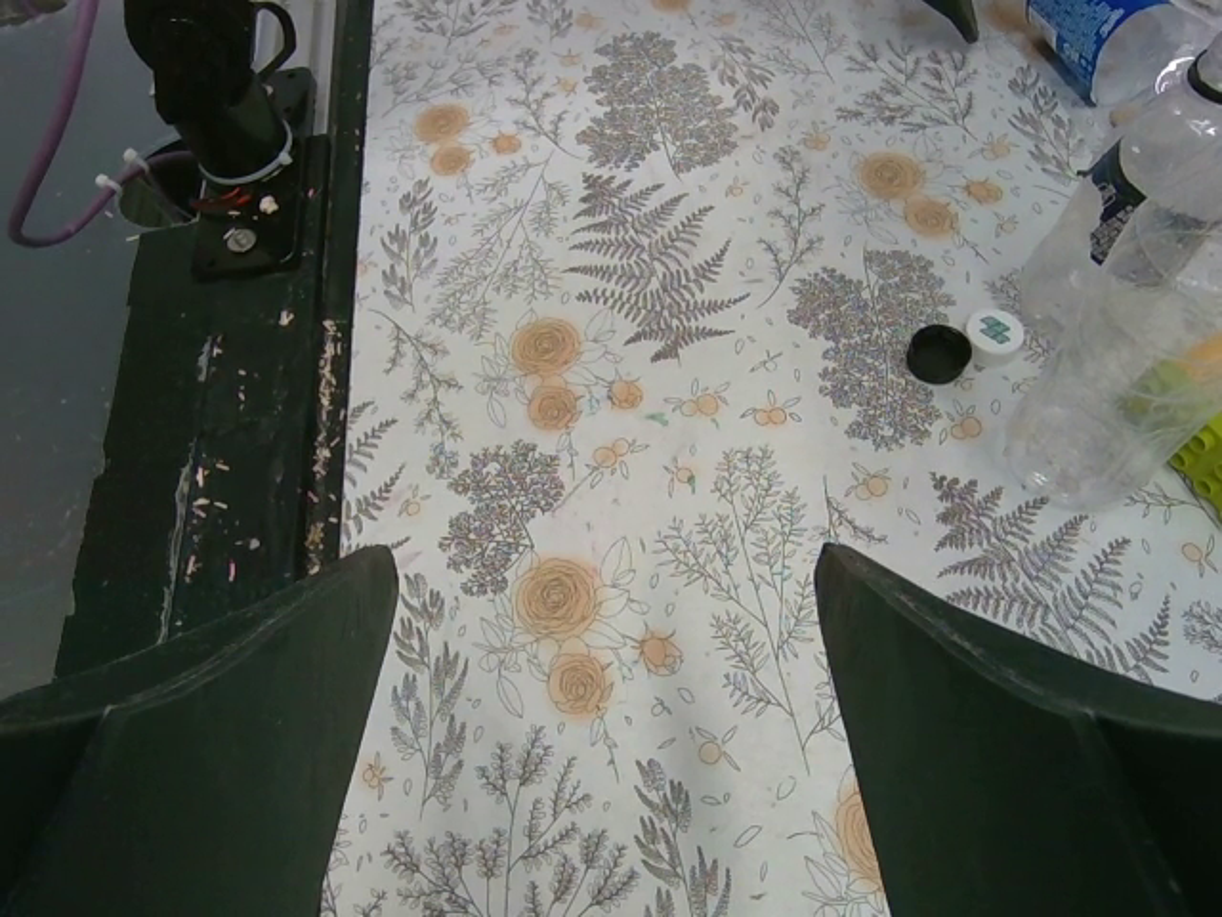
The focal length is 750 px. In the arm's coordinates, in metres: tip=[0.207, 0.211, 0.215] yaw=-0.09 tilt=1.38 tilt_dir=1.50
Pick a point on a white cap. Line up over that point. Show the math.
White cap: pixel (995, 333)
Spot straight below the gripper: (647, 737)
Error right in the image: about 0.184 m
Error up in the image: about 0.191 m
Image right, in the arm's axes = (cos(yaw), sin(yaw)) = (cos(-0.09), sin(-0.09)) = (0.996, -0.090)
Image up, in the arm's axes = (-sin(yaw), cos(yaw)) = (0.090, 0.996)
Move = error right * image right + error up * image up = 0.184 * (0.996, -0.090) + 0.191 * (0.090, 0.996) = (0.200, 0.174) m
Goal = tip + move = (0.207, 0.211) + (0.200, 0.174) = (0.407, 0.385) m
Length of the move = sqrt(0.200^2 + 0.174^2) = 0.265 m
Lined up before the move (within 0.02 m)? 0.265 >= 0.02, so no
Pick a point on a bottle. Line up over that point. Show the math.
Bottle: pixel (1173, 138)
Spot straight below the gripper: (647, 737)
Error right in the image: about 0.211 m
Error up in the image: about 0.194 m
Image right, in the arm's axes = (cos(yaw), sin(yaw)) = (cos(-0.09), sin(-0.09)) = (0.996, -0.090)
Image up, in the arm's axes = (-sin(yaw), cos(yaw)) = (0.090, 0.996)
Move = error right * image right + error up * image up = 0.211 * (0.996, -0.090) + 0.194 * (0.090, 0.996) = (0.228, 0.174) m
Goal = tip + move = (0.207, 0.211) + (0.228, 0.174) = (0.435, 0.385) m
Length of the move = sqrt(0.228^2 + 0.174^2) = 0.287 m
Lined up before the move (within 0.02 m)? 0.287 >= 0.02, so no
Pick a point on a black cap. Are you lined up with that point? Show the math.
Black cap: pixel (940, 348)
Spot straight below the gripper: (647, 737)
Error right in the image: about 0.156 m
Error up in the image: about 0.188 m
Image right, in the arm's axes = (cos(yaw), sin(yaw)) = (cos(-0.09), sin(-0.09)) = (0.996, -0.090)
Image up, in the arm's axes = (-sin(yaw), cos(yaw)) = (0.090, 0.996)
Move = error right * image right + error up * image up = 0.156 * (0.996, -0.090) + 0.188 * (0.090, 0.996) = (0.172, 0.173) m
Goal = tip + move = (0.207, 0.211) + (0.172, 0.173) = (0.379, 0.384) m
Length of the move = sqrt(0.172^2 + 0.173^2) = 0.244 m
Lined up (within 0.02 m)? 0.244 >= 0.02, so no
